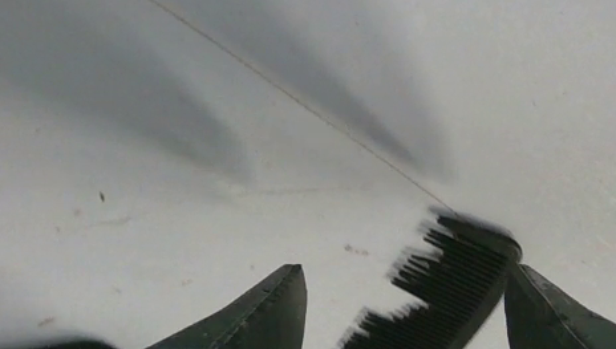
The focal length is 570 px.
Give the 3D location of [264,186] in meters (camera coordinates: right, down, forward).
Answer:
(-0.012, 0.004, 0.170)

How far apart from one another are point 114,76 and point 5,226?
0.215ft

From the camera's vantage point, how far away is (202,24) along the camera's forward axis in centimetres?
15.1

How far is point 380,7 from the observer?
0.464ft

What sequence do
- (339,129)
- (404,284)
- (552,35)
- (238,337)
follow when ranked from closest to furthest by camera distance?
1. (238,337)
2. (552,35)
3. (339,129)
4. (404,284)

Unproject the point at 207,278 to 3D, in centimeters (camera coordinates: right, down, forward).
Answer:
(-3.1, 3.3, 18.9)

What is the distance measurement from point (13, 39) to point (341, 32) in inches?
3.28

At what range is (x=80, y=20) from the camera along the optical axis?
0.511 ft

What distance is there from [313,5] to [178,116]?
0.159 ft

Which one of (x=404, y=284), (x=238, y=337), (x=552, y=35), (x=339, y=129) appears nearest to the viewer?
(x=238, y=337)

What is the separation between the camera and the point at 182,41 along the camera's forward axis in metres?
0.154

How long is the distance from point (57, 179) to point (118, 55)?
4.5cm

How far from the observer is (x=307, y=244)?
17.7 centimetres

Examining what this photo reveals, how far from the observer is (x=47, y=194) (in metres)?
0.183

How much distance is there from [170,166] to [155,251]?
1.23 inches

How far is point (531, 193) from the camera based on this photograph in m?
0.157

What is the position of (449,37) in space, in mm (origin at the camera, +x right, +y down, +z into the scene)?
(36, -34, 142)

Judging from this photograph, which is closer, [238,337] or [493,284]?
[238,337]

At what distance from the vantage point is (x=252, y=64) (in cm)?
15.4

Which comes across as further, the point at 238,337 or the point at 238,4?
the point at 238,4

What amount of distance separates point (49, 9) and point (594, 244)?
0.161 metres

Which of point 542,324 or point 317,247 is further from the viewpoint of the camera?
point 317,247

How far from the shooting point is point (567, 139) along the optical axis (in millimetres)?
148
